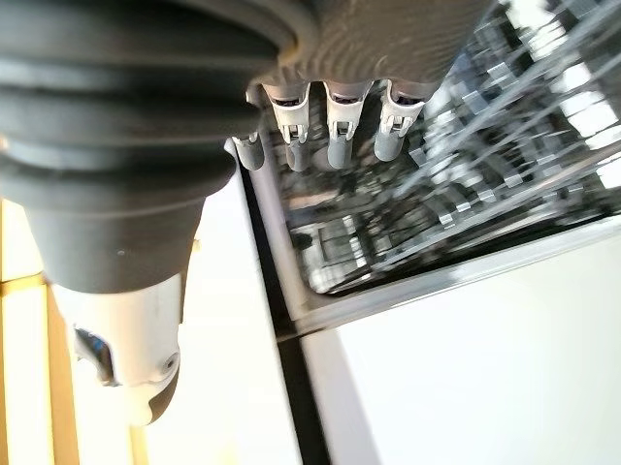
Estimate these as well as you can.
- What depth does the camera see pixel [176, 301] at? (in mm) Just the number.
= 82
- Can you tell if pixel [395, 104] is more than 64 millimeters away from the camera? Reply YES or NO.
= YES
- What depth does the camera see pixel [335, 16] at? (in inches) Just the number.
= 2.4
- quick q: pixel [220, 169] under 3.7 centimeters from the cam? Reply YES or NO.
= NO
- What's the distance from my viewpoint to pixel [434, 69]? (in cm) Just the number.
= 8.0
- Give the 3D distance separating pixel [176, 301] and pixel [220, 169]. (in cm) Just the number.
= 4.0
